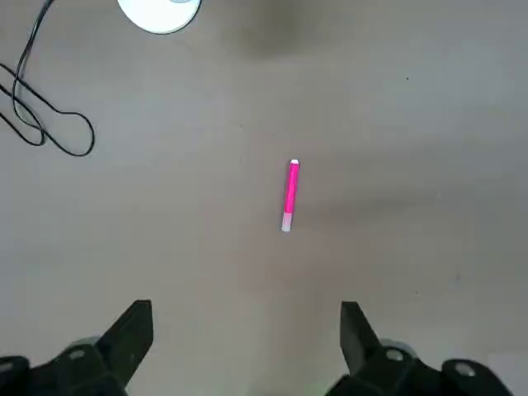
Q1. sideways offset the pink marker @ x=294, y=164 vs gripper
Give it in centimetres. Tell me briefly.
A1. Approximately 5.2 centimetres right.

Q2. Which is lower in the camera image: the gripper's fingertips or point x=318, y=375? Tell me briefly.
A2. Point x=318, y=375 is lower in the camera image.

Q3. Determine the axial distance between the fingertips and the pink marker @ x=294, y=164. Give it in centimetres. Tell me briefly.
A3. Roughly 42.2 centimetres ahead of the tips.

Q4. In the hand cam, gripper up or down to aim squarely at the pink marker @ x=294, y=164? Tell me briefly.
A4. The gripper should go up.

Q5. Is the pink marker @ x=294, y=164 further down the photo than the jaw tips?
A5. No.

